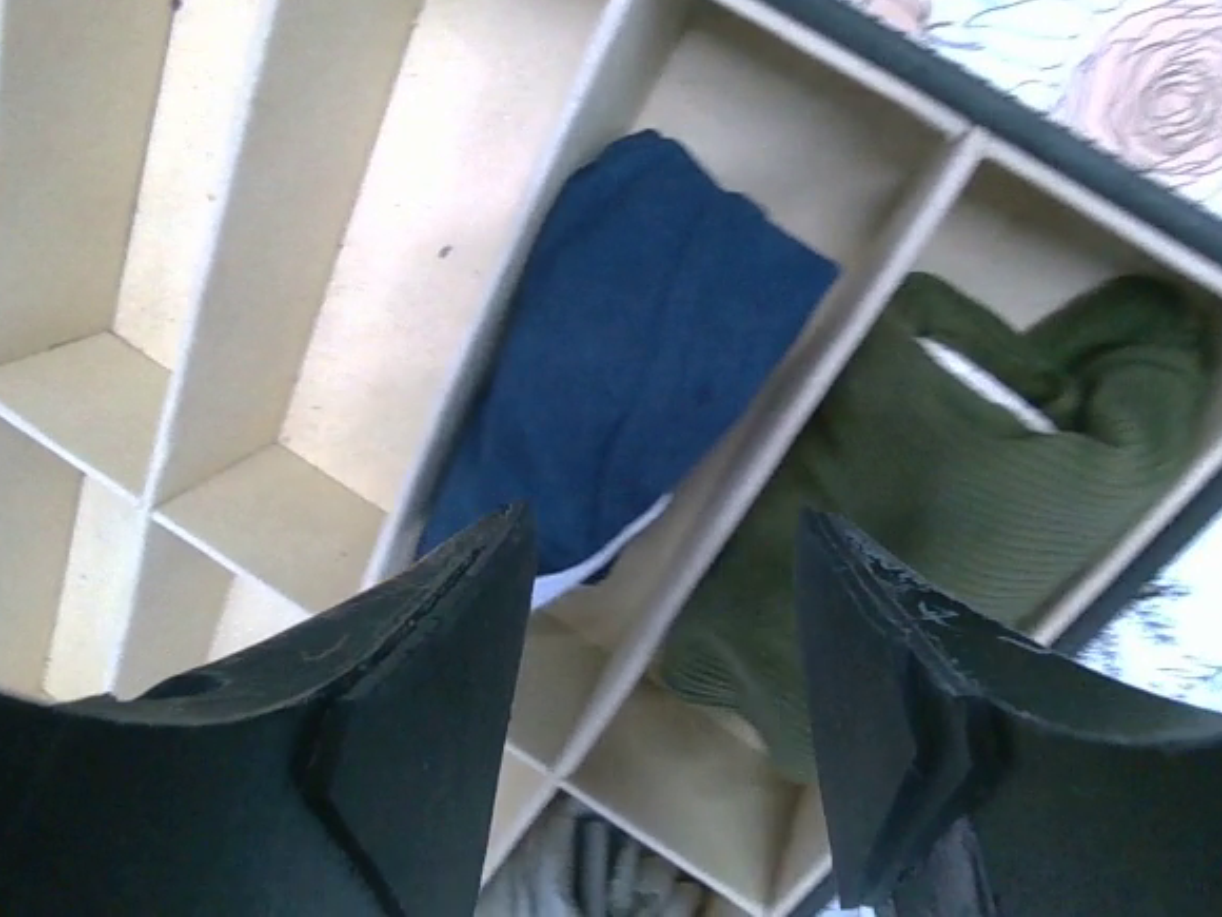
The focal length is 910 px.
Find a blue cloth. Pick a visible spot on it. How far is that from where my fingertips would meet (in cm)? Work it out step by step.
Where the fingertips would meet: pixel (654, 535), depth ≈ 14.9 cm
Blue cloth: pixel (673, 289), depth ≈ 15.3 cm
Forward = object depth - fingertip depth = 15.3 - 14.9 = 0.4 cm
Right of the fingertips ≈ 0.3 cm
Down from the fingertips ≈ -4.1 cm
Total distance = √(forward² + right² + down²) = √(0.4² + 0.3² + (-4.1)²) = 4.1 cm
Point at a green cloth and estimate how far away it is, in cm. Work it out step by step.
Pixel: (989, 500)
Opposite edges: (813, 415), (1061, 587)
Size in pixels = √((1061 - 813)² + (587 - 415)²) = 302 px
Physical size ≈ 5.0 cm
Depth = focal length · physical size / size in pixels = 910 · 5.0 / 302 = 15.1 cm
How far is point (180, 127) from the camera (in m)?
0.23
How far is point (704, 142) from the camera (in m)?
0.19
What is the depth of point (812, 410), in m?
0.16
